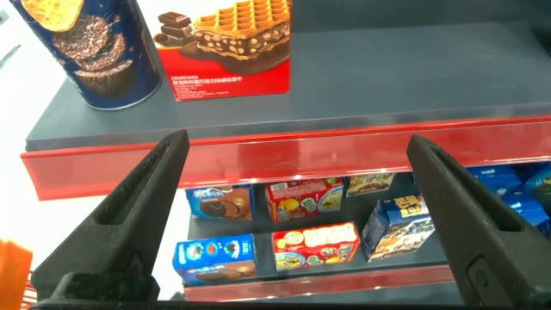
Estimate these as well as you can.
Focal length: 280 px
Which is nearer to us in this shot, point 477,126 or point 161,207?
point 161,207

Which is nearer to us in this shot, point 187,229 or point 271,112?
point 271,112

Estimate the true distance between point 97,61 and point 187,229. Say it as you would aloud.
forty-three centimetres

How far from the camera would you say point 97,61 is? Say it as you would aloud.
nineteen centimetres

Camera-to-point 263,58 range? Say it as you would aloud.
twenty centimetres

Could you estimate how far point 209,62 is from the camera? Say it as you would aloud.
twenty centimetres

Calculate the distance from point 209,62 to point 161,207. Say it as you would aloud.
thirteen centimetres

